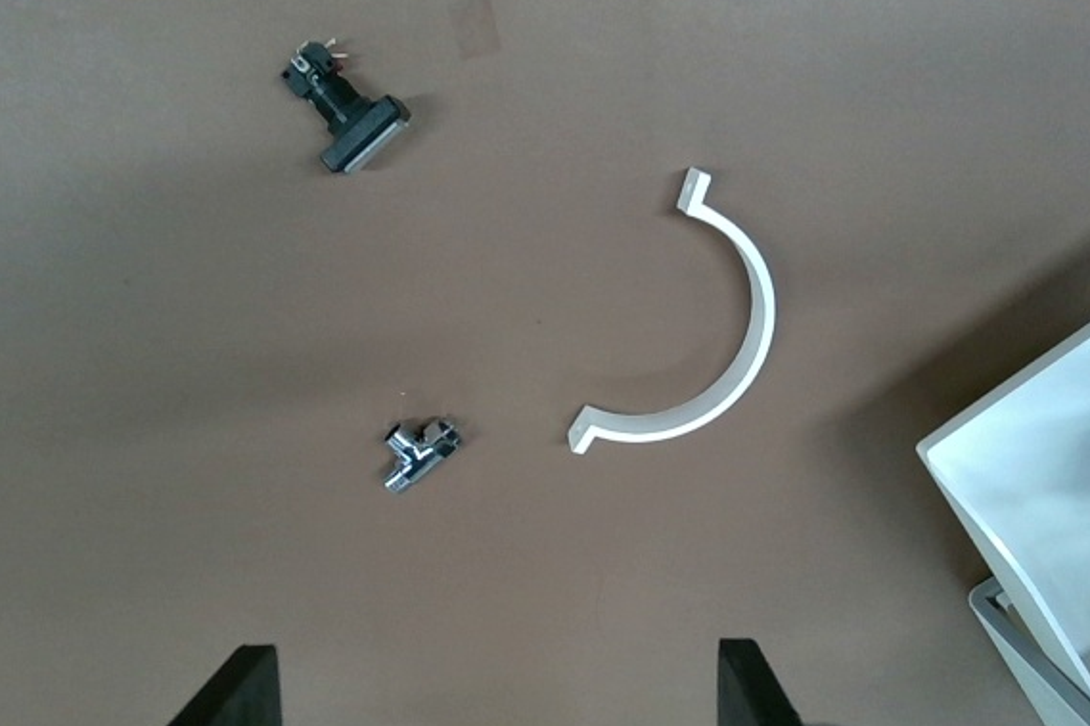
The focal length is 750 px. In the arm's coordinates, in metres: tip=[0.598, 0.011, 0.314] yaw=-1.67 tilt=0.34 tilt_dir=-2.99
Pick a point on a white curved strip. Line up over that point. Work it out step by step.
White curved strip: at (592, 426)
Where the gripper would land: (485, 271)
Error right in the image: about 0.065 m
Error up in the image: about -0.103 m
Image right, in the arm's axes = (cos(yaw), sin(yaw)) = (cos(-1.67), sin(-1.67)) = (-0.099, -0.995)
Image up, in the arm's axes = (-sin(yaw), cos(yaw)) = (0.995, -0.099)
Move = error right * image right + error up * image up = 0.065 * (-0.099, -0.995) + (-0.103) * (0.995, -0.099) = (-0.109, -0.054) m
New position = tip + move = (0.598, 0.011) + (-0.109, -0.054) = (0.489, -0.043) m
Distance to move = sqrt((-0.109)^2 + (-0.054)^2) = 0.122 m
Lined up before the move (within 0.02 m)? 0.122 >= 0.02, so no
